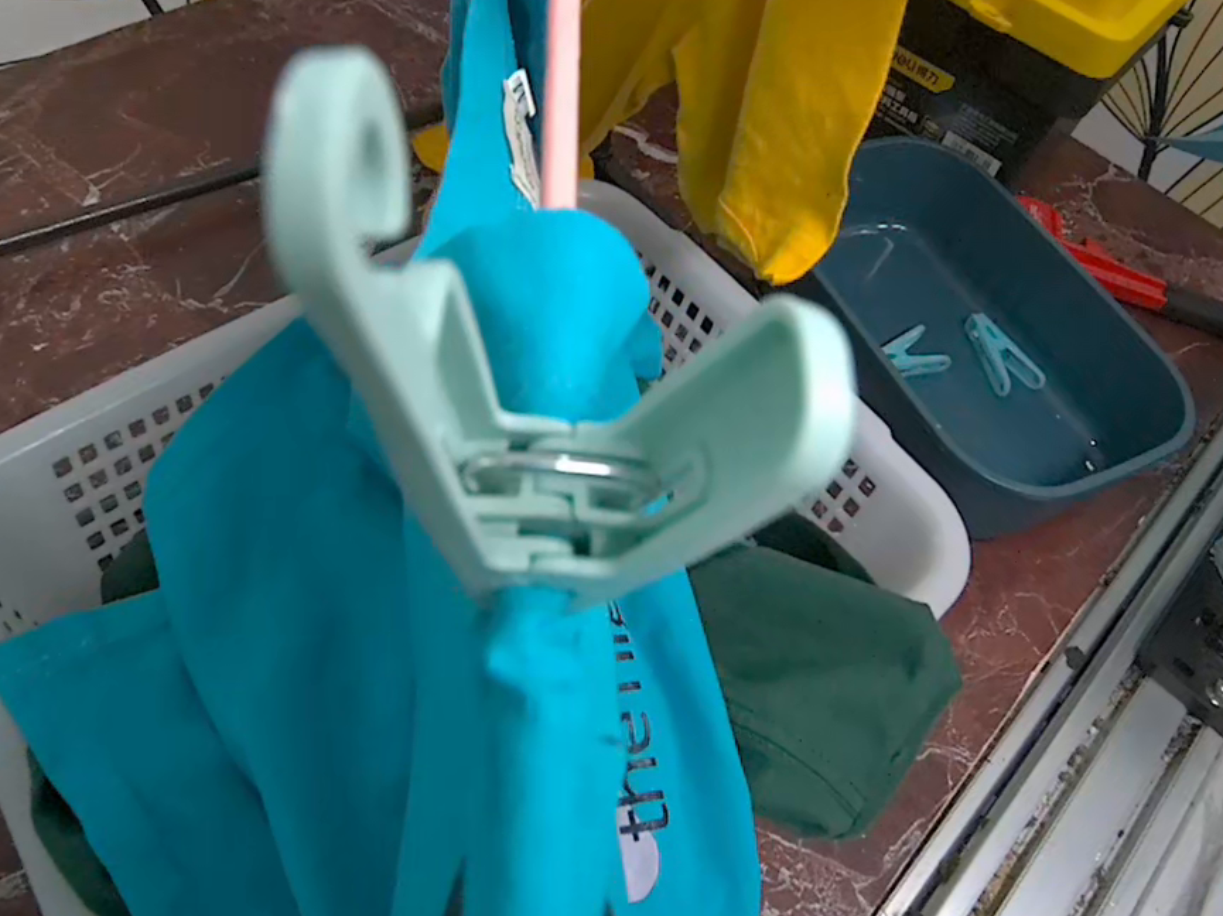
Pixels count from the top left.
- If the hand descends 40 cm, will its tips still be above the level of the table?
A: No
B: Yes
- A: No
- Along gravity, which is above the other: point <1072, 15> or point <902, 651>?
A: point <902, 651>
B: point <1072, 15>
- B: point <1072, 15>
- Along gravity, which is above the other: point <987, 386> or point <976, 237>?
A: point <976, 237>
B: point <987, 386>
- A: point <976, 237>
